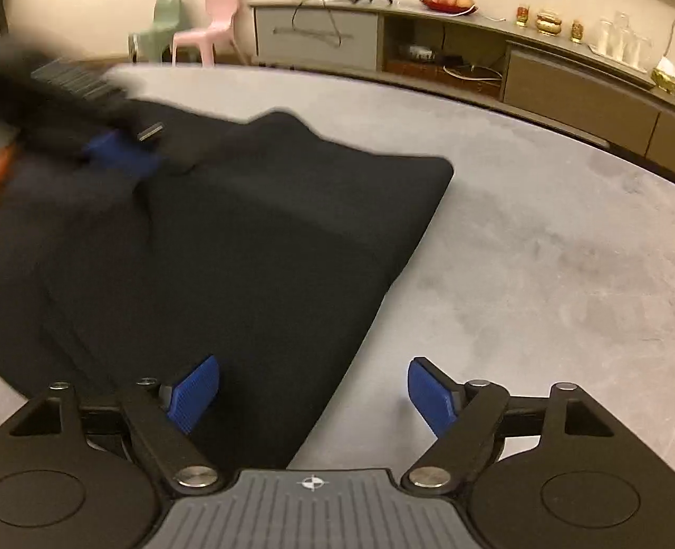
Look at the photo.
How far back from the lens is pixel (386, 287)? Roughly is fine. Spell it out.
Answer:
Twenty-one centimetres
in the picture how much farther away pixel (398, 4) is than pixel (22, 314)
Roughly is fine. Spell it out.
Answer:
One hundred thirteen centimetres
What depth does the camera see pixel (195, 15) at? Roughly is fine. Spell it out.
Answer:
One hundred ninety-three centimetres
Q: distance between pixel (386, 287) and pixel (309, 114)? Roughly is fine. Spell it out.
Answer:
Twenty-six centimetres
